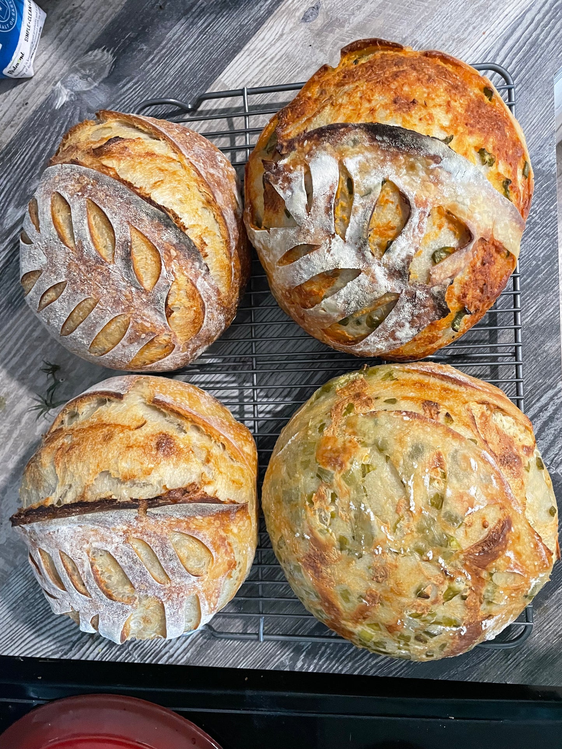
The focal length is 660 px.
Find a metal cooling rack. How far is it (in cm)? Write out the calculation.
Location: (303, 364)
Edge pixels: (286, 85), (335, 643)
Size in the image = √((335 - 286)² + (643 - 85)²) = 560 px
Physical size ≈ 48.8 cm
Distance = focal length · physical size / size in the image = 660 · 48.8 / 560 = 57.5 cm
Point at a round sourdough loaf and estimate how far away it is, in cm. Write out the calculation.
Location: (390, 201)
Edge pixels: (361, 354), (415, 53)
Size in the image = √((415 - 361)² + (354 - 53)²) = 306 px
Physical size ≈ 20.2 cm
Distance = focal length · physical size / size in the image = 660 · 20.2 / 306 = 43.6 cm
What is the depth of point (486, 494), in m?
0.422
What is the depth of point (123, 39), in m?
0.583
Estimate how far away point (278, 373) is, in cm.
57.6
